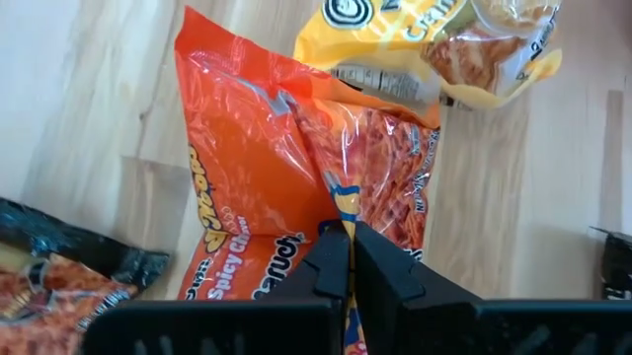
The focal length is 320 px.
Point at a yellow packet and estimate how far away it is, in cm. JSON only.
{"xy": [420, 50], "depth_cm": 13.5}
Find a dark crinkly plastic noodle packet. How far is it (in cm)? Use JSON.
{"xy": [71, 271], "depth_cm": 15.3}
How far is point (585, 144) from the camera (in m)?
0.178
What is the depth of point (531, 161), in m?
0.176
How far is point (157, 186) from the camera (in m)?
0.171
